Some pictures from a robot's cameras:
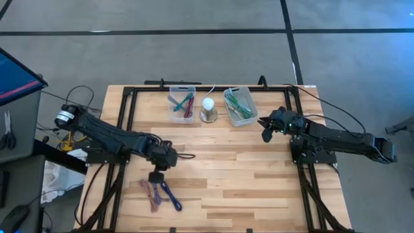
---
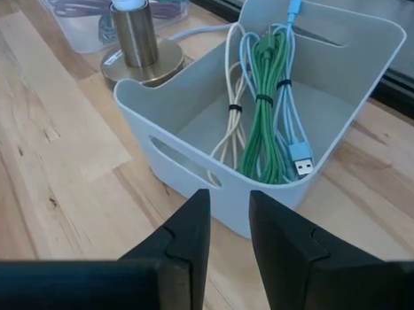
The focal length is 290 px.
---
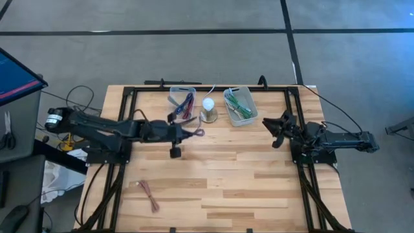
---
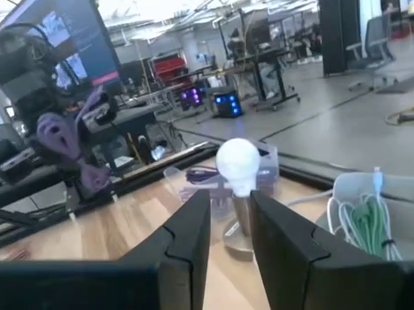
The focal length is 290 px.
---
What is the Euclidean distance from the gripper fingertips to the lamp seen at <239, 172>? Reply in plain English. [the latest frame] Distance is 261 mm.
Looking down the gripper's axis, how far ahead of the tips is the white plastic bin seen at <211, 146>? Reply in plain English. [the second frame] The white plastic bin seen at <211, 146> is 150 mm ahead.
